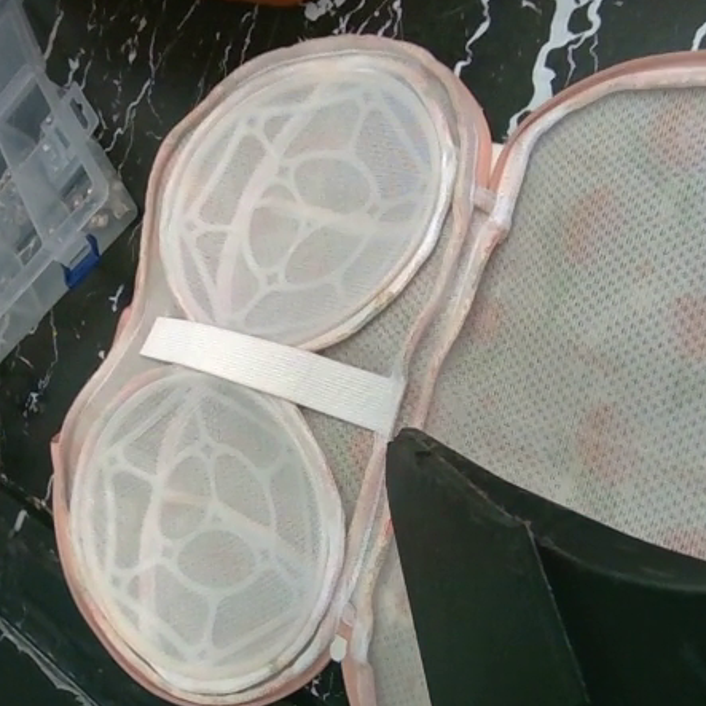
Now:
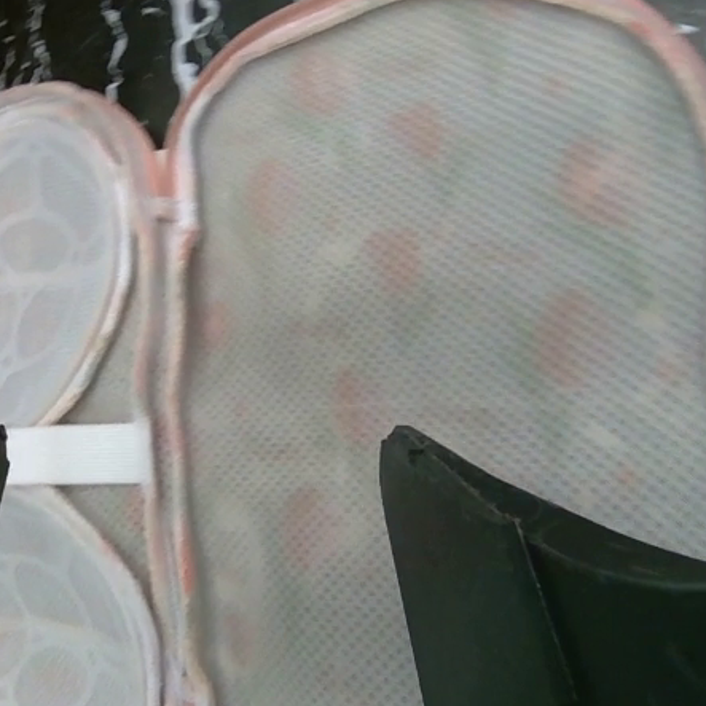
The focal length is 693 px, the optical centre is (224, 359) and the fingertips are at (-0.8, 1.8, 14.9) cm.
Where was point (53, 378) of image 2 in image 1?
[326, 312]
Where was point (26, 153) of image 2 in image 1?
[358, 100]
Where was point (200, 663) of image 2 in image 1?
[371, 598]
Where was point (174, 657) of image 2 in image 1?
[347, 583]
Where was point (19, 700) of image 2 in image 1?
[182, 563]
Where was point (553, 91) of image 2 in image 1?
out of view
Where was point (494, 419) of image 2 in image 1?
out of view
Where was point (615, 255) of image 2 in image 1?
out of view
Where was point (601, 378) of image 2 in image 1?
out of view
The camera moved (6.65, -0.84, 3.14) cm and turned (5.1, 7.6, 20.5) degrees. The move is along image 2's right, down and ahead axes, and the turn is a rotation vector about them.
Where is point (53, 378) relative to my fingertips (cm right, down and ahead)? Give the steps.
Match in image 1: (326, 312)
Lens distortion: small
Without the rotation = (326, 312) rotated by (-5.1, -7.6, -20.5) degrees = (223, 357)
Disparity in x = 223 - 53 = 170 px
Pixels from centre = 223 - 224 = -1 px
Depth = (focal length * move right - pixels from centre * move ahead) / disparity = (693 * 6.65 - (-1) * 3.14) / 170 = (4608.45 - (-3.14)) / 170 = 4611.59 / 170 = 27.1 cm
Right of the camera = (x - centre x) * depth / focal length = (53 - 224) * 27.1 / 693 = -6.7 cm
Down from the camera = (y - centre y) * depth / focal length = (378 - 359) * 27.1 / 693 = 0.7 cm
From the fingertips = (right, down, depth) - fingertips = (-6.7, 0.7, 27.1) - (-0.8, 1.8, 14.9) = (-5.9, -1.1, 12.2) cm
If I closed now, would that point be between the fingertips? no
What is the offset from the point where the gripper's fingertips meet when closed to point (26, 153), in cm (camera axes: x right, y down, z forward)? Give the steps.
Match in image 1: (358, 100)
Lens distortion: small
Without the rotation = (358, 100) rotated by (-5.1, -7.6, -20.5) degrees = (180, 156)
Disparity in x = 180 - 26 = 154 px
Pixels from centre = 180 - 224 = -44 px
Depth = (focal length * move right - pixels from centre * move ahead) / disparity = (693 * 6.65 - (-44) * 3.14) / 154 = (4608.45 - (-138.16)) / 154 = 4746.61 / 154 = 30.8 cm
Right of the camera = (x - centre x) * depth / focal length = (26 - 224) * 30.8 / 693 = -8.8 cm
Down from the camera = (y - centre y) * depth / focal length = (153 - 359) * 30.8 / 693 = -9.2 cm
From the fingertips = (right, down, depth) - fingertips = (-8.8, -9.2, 30.8) - (-0.8, 1.8, 14.9) = (-8.0, -11.0, 15.9) cm
If I closed now, would that point be between the fingertips? no
